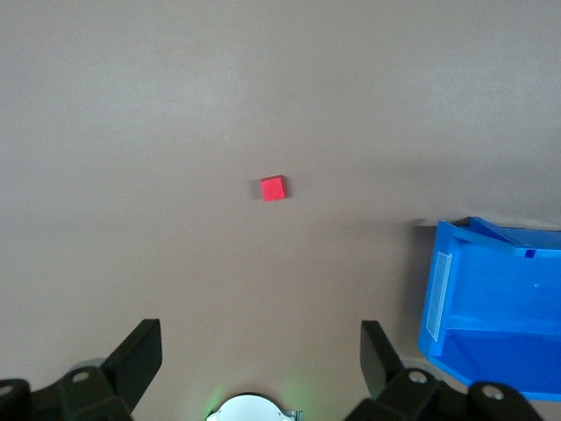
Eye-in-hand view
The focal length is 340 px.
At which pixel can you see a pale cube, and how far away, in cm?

not in this picture

Depth estimate for the red cube, please.

55.7 centimeters

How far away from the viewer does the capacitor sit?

no capacitor in this image

If I'm looking through this camera, how far away is the spot at [144, 272]?

62.0 centimeters

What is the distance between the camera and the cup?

not in this picture

